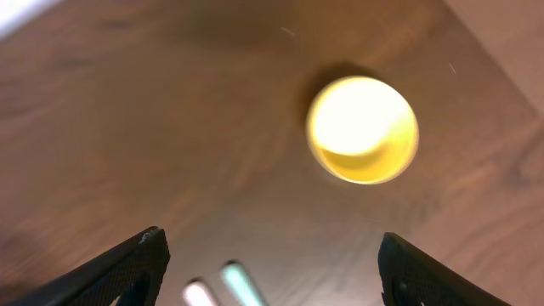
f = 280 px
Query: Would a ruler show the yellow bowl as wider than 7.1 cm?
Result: Yes.
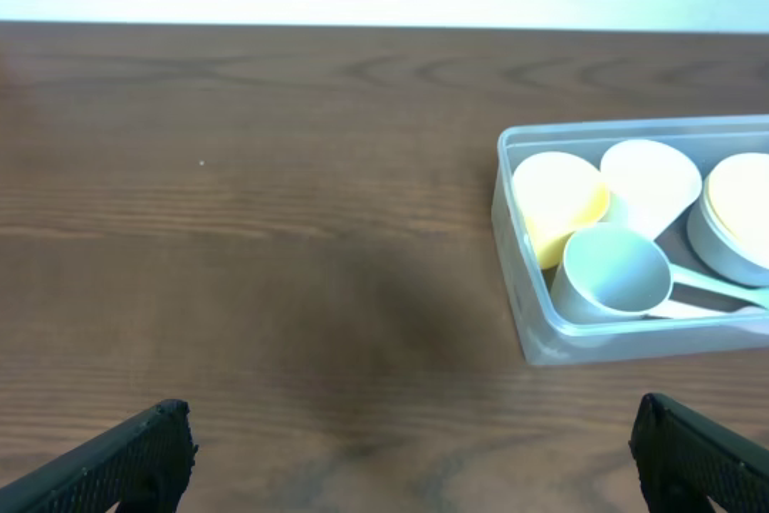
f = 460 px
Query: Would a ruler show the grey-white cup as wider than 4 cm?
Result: Yes.
